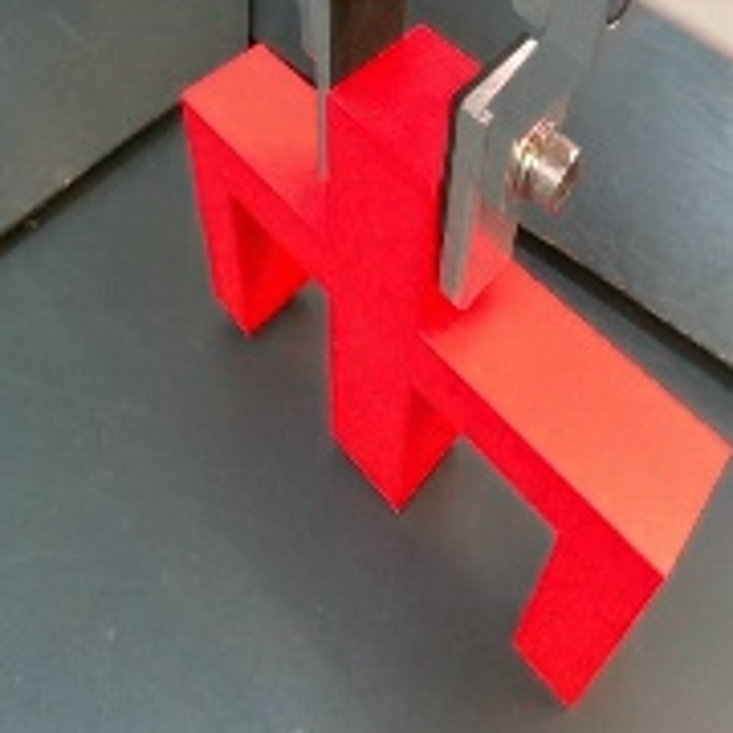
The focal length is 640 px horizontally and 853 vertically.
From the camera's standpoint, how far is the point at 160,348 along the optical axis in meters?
0.233

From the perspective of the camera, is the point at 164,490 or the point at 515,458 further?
the point at 164,490

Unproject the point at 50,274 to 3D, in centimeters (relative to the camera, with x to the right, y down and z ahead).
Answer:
(-12.4, -2.7, 24.9)

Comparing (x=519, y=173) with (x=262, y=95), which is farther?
(x=262, y=95)

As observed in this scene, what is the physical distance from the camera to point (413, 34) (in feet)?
0.473

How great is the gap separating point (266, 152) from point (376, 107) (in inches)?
2.09

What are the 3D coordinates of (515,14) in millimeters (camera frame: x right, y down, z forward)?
(61, -108, 255)

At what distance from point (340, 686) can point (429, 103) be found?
11.7cm

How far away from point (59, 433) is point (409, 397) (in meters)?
0.124

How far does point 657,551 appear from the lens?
125 mm

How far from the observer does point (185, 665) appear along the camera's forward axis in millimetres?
178

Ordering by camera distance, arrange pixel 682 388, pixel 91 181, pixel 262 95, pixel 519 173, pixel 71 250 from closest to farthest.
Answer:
pixel 519 173 → pixel 262 95 → pixel 682 388 → pixel 71 250 → pixel 91 181

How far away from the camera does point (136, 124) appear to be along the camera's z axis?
0.283 metres

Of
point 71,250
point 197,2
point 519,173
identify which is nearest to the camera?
point 519,173

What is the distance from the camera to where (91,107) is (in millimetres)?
271

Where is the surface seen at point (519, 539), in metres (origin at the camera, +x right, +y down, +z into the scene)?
(0.047, 0.040, 0.199)

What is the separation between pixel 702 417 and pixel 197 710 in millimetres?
179

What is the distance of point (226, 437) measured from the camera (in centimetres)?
21.5

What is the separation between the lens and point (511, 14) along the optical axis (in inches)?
10.09

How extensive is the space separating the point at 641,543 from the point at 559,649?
47 mm

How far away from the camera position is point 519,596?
0.190 meters

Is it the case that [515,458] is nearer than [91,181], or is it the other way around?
[515,458]

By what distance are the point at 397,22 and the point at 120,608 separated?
0.467ft
